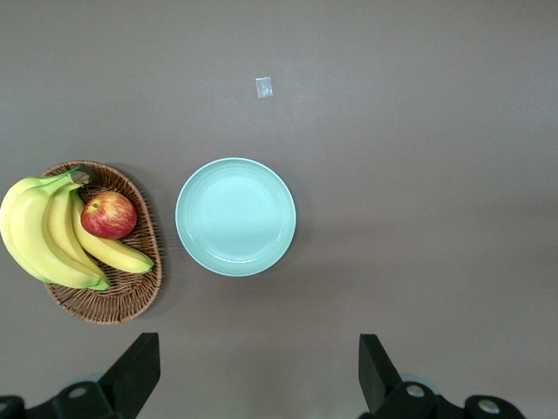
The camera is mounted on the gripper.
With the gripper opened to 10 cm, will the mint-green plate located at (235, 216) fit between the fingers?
nope

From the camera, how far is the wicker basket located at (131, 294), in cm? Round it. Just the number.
59

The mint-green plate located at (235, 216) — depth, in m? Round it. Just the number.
0.58

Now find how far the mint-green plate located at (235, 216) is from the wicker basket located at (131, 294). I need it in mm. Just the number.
234

